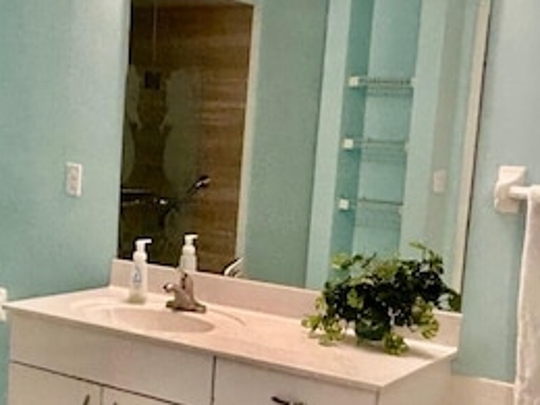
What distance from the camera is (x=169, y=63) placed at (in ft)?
9.99

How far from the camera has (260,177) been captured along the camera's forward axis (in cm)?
285

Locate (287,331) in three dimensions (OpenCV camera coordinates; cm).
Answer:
(5, 38, 262)

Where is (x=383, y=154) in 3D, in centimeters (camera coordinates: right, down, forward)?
(32, -14, 264)

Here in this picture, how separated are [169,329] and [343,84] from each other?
0.92m

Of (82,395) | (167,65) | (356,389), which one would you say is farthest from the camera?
(167,65)

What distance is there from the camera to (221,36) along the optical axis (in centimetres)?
294

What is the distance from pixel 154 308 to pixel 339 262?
2.19ft

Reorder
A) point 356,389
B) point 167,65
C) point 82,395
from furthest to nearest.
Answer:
point 167,65 → point 82,395 → point 356,389

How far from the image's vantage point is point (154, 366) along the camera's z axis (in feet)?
7.95

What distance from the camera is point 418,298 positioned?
246cm

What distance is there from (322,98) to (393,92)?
222 millimetres

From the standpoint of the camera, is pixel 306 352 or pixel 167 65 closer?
pixel 306 352

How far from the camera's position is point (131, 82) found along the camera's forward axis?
3.10 m

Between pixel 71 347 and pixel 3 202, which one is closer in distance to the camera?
pixel 71 347

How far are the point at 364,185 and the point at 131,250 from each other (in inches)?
35.7

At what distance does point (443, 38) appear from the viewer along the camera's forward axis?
2559 millimetres

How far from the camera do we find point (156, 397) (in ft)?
7.95

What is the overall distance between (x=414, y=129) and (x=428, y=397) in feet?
2.48

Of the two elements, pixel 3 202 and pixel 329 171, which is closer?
pixel 329 171

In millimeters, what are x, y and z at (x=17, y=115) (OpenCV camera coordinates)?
(-966, -335, 3323)

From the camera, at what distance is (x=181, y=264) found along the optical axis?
2.89 meters

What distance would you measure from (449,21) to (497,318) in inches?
32.7
